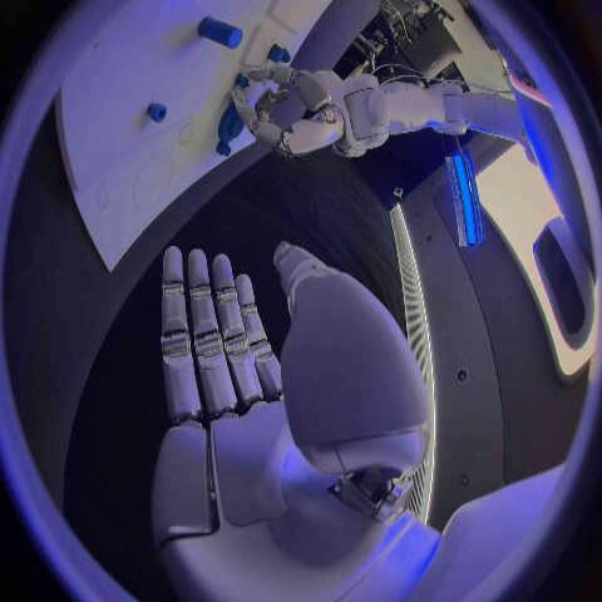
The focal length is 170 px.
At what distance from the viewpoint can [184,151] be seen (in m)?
0.161

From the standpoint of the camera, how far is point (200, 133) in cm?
16.5

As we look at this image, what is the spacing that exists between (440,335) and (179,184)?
224.4 cm

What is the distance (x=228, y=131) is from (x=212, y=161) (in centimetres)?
5.6

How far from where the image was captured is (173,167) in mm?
160

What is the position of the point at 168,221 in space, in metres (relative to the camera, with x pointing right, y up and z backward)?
(-0.229, 0.114, -0.239)

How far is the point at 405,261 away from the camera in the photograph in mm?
2435

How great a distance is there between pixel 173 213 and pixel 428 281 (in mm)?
2619

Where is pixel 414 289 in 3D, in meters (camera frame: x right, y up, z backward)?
(1.696, 0.140, -2.092)

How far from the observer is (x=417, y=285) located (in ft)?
6.786

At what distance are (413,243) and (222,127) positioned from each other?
10.147ft

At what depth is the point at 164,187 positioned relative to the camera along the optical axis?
0.546 ft

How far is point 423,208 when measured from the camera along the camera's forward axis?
2408 millimetres

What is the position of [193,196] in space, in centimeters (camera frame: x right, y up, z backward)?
(-21.3, 17.4, -28.8)

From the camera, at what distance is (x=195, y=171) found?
0.693ft

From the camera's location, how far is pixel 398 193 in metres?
3.047
